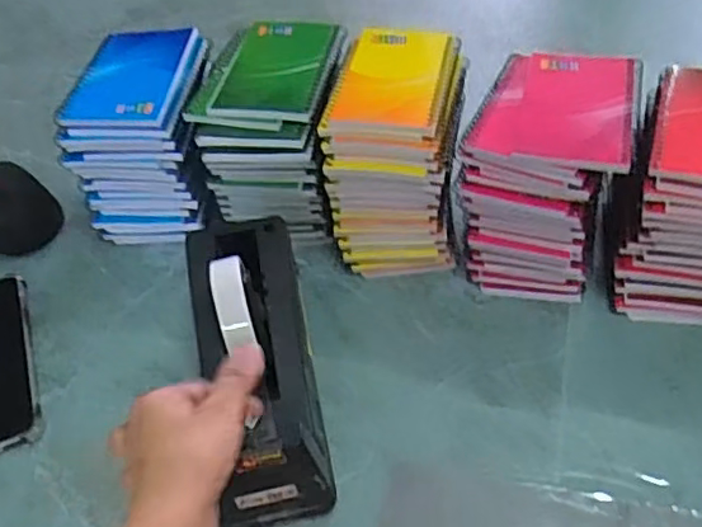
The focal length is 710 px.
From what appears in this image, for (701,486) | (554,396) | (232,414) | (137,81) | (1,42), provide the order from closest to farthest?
(232,414)
(701,486)
(554,396)
(137,81)
(1,42)

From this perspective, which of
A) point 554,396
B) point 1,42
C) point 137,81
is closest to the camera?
point 554,396

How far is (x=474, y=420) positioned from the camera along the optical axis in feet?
1.672

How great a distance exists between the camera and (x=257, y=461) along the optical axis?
422 millimetres

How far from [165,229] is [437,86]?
11.15 inches

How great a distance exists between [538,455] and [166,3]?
32.55 inches

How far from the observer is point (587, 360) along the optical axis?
1.771 ft

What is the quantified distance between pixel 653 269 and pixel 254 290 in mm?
304

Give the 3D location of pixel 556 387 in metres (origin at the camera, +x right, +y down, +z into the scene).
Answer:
(0.154, 0.093, 0.525)

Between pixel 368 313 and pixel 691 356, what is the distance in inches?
10.01

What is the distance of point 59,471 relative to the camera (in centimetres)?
51.9

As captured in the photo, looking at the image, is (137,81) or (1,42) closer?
(137,81)

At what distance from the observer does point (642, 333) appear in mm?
552

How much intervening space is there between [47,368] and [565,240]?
421 mm

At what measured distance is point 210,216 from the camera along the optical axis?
0.648 meters

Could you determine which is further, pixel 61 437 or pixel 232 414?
pixel 61 437

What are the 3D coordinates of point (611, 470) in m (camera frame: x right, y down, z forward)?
(0.179, 0.142, 0.480)

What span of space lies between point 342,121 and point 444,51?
119mm

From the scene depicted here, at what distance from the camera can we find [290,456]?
420 millimetres

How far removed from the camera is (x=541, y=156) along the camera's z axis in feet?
1.636

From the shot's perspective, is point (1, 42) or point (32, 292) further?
point (1, 42)

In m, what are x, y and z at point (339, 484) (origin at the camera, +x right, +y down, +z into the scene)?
(-0.008, 0.152, 0.488)

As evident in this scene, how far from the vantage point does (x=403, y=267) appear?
0.616 m
